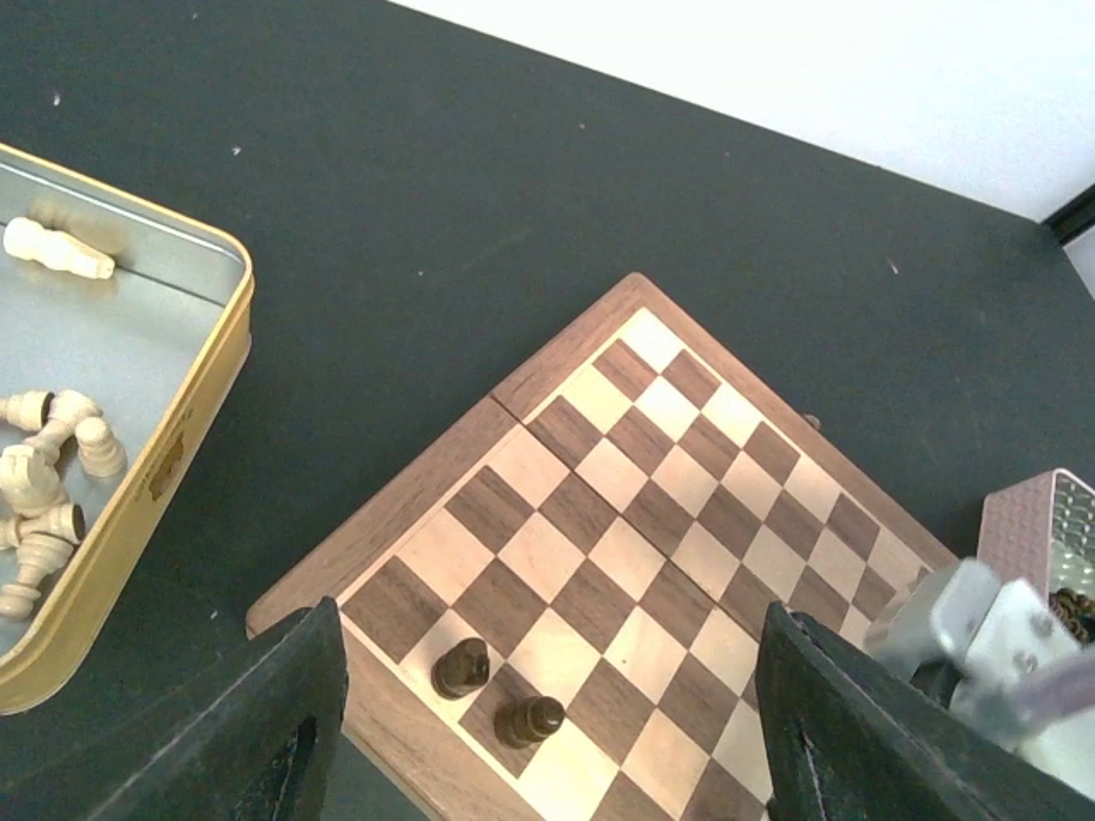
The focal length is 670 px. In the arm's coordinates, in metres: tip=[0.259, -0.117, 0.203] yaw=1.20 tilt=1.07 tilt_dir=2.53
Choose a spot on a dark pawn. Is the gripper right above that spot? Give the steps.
Dark pawn: pixel (462, 671)
Where the gripper would land: (345, 767)
Error right in the picture ≈ 0.025 m
Error up in the picture ≈ 0.026 m
Picture right, in the arm's axes = (cos(yaw), sin(yaw)) = (cos(1.20), sin(1.20)) = (0.362, 0.932)
Picture up, in the arm's axes = (-sin(yaw), cos(yaw)) = (-0.932, 0.362)
Move = error right * picture right + error up * picture up = 0.025 * (0.362, 0.932) + 0.026 * (-0.932, 0.362) = (-0.015, 0.033) m
Target = tip + move = (0.259, -0.117) + (-0.015, 0.033) = (0.244, -0.084) m
Length of the move = sqrt((-0.015)^2 + 0.033^2) = 0.036 m
Lined up (within 0.02 m)? 0.036 >= 0.02, so no
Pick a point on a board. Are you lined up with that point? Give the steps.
Board: pixel (609, 522)
Where the gripper would land: (345, 767)
Error right in the picture ≈ 0.099 m
Error up in the picture ≈ 0.105 m
Picture right, in the arm's axes = (cos(yaw), sin(yaw)) = (cos(1.20), sin(1.20)) = (0.362, 0.932)
Picture up, in the arm's axes = (-sin(yaw), cos(yaw)) = (-0.932, 0.362)
Move = error right * picture right + error up * picture up = 0.099 * (0.362, 0.932) + 0.105 * (-0.932, 0.362) = (-0.062, 0.130) m
Target = tip + move = (0.259, -0.117) + (-0.062, 0.130) = (0.197, 0.013) m
Length of the move = sqrt((-0.062)^2 + 0.130^2) = 0.144 m
Lined up (within 0.02 m)? 0.144 >= 0.02, so no
